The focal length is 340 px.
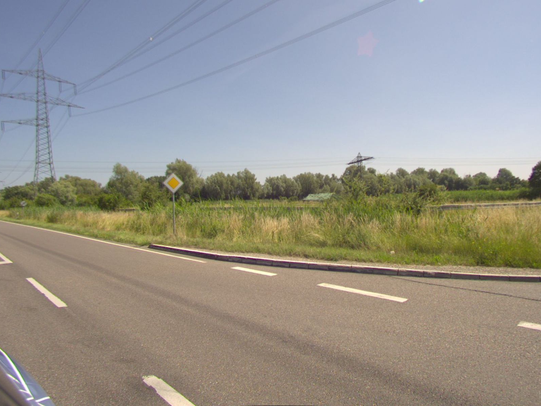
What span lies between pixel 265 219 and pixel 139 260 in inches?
231

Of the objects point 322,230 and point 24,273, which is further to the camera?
point 322,230

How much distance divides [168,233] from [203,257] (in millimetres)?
7177

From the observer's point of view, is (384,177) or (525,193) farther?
(525,193)

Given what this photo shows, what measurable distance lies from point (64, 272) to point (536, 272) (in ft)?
33.2

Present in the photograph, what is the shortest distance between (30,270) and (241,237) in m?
6.20

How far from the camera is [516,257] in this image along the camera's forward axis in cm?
714

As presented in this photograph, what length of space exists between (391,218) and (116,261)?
888cm

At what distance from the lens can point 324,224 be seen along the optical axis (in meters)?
11.1

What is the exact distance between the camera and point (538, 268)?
683 centimetres

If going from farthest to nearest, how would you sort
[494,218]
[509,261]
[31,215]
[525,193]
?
[525,193], [31,215], [494,218], [509,261]

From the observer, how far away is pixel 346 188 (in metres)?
19.9

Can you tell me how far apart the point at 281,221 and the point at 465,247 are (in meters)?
7.13

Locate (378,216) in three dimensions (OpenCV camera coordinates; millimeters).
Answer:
(3786, 447, 11706)

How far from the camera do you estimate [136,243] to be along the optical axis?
14005 mm

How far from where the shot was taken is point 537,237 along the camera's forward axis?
8.55m

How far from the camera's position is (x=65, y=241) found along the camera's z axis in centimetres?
1665

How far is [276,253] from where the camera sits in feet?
30.3

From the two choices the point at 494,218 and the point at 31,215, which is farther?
the point at 31,215

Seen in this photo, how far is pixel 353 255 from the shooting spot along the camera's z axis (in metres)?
8.42

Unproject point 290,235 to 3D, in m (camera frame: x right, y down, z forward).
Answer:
(0.70, 1.09, 11.54)

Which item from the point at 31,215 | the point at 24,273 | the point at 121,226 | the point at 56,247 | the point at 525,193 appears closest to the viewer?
the point at 24,273

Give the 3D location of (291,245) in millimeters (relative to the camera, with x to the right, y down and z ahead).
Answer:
(688, 1344, 10994)
